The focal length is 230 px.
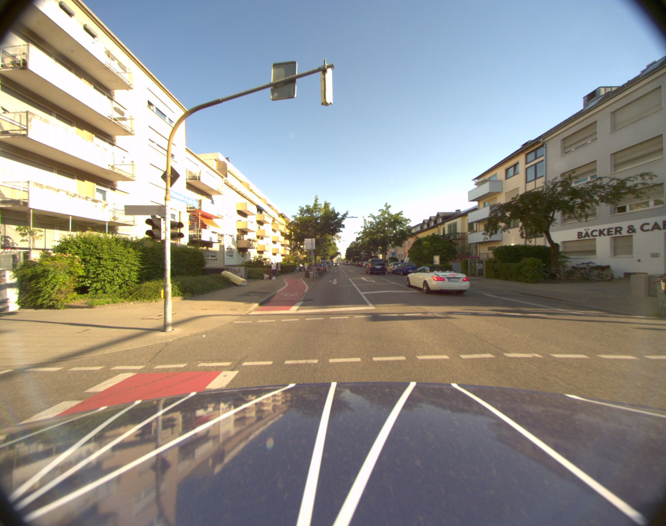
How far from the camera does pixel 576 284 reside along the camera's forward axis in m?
12.7

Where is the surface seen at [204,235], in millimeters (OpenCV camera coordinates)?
(-12398, -2896, 22400)

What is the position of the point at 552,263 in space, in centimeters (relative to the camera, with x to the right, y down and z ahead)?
(1462, -14, 1570)

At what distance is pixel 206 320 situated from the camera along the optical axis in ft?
24.6

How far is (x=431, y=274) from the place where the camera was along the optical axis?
35.6 feet

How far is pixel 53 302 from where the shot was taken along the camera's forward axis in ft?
27.2

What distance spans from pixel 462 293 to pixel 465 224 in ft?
94.1

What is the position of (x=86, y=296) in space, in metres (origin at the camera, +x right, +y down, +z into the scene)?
(-10.58, 1.32, 10.00)

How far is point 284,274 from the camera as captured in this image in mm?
28960

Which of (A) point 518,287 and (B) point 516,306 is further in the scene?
(A) point 518,287

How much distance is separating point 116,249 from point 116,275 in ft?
3.77

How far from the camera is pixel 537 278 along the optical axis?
1393 cm

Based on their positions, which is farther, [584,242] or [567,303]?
[584,242]

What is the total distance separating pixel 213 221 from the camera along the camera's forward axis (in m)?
25.6

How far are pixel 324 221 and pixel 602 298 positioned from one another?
2303 cm

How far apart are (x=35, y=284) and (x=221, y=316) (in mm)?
6565

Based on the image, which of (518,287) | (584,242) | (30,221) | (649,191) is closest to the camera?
(30,221)

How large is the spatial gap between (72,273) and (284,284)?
35.7ft

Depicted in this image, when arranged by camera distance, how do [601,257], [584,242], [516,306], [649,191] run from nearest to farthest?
[516,306]
[649,191]
[601,257]
[584,242]

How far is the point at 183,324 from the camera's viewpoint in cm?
707

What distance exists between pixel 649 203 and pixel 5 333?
1153 inches

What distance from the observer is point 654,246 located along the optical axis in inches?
542

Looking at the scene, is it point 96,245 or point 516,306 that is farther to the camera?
point 96,245
